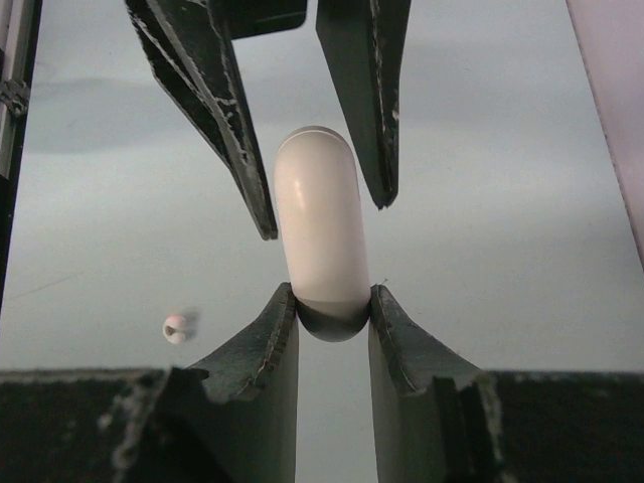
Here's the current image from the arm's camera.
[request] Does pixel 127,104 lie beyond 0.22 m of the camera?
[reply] yes
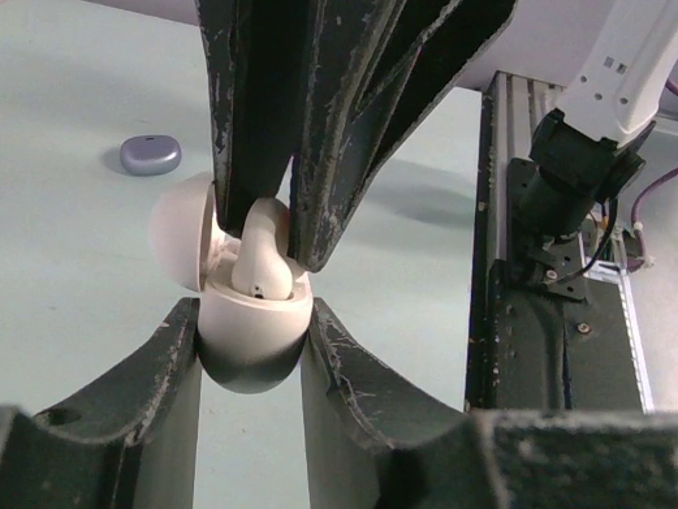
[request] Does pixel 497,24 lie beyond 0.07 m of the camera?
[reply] yes
